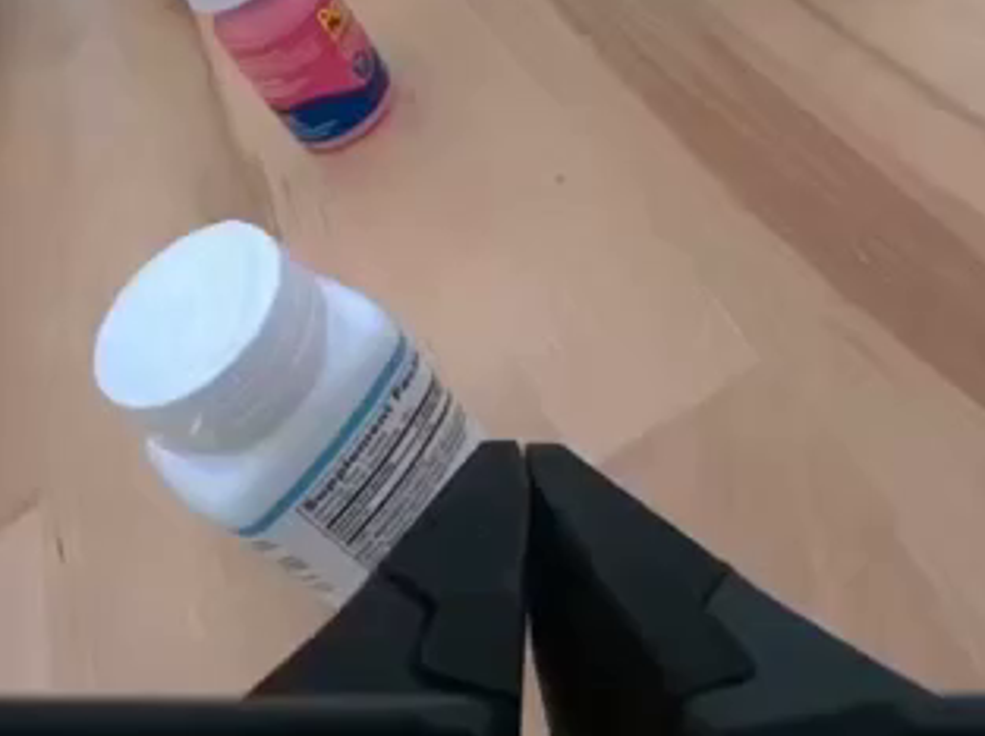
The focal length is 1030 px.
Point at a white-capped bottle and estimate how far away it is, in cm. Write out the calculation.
Position in the image: (291, 404)
Endpoints: (190, 502), (358, 294)
Size in the image = sqrt((358 - 190)^2 + (502 - 294)^2) = 267 px
Actual size ≈ 4.8 cm
Distance from the camera = focal length * actual size / size in the image = 1030 * 4.8 / 267 = 18.5 cm
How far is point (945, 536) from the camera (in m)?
0.18
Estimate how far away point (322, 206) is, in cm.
31.9
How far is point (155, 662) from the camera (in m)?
0.24
